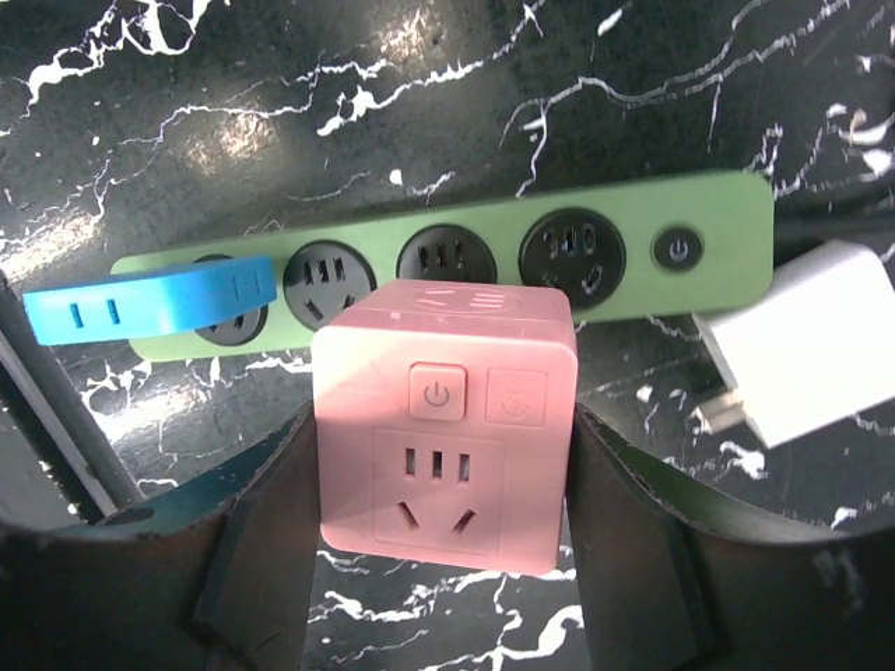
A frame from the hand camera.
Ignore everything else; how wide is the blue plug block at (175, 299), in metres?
0.018

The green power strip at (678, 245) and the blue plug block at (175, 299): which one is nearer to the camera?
blue plug block

